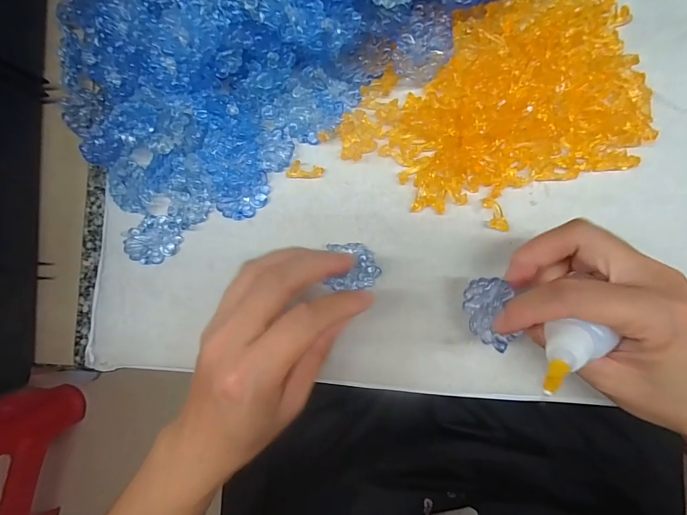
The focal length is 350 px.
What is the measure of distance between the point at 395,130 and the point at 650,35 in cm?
16.4

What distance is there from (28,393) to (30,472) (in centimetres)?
20.0

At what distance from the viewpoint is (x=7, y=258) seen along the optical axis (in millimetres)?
220

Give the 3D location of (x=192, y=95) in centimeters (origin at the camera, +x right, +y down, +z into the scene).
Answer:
(-9.6, -10.3, 22.4)

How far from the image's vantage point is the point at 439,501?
0.237 m

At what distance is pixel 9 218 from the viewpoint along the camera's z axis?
8.74 inches

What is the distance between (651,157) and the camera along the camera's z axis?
20.8cm

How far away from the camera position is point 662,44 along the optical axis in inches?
8.45

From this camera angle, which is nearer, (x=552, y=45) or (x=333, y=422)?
(x=552, y=45)

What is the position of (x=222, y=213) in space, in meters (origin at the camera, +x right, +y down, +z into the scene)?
(-0.080, -0.029, 0.234)

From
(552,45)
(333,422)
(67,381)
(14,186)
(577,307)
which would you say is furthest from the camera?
(67,381)

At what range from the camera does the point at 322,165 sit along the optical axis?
23.3 cm

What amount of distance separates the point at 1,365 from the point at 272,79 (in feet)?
0.796

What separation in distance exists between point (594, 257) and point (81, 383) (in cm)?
126.4

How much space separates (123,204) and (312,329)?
172 mm

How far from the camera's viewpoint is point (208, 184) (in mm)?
228

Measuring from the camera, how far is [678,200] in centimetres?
20.6

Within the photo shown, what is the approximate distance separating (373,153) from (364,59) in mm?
58

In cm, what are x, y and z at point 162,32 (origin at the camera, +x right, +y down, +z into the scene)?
(-11.2, -14.0, 21.9)

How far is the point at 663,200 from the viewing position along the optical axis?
20.7 centimetres

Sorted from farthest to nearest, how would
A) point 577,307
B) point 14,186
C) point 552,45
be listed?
point 14,186 > point 552,45 > point 577,307

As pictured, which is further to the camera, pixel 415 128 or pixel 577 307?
pixel 415 128

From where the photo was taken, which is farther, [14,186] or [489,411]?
[489,411]
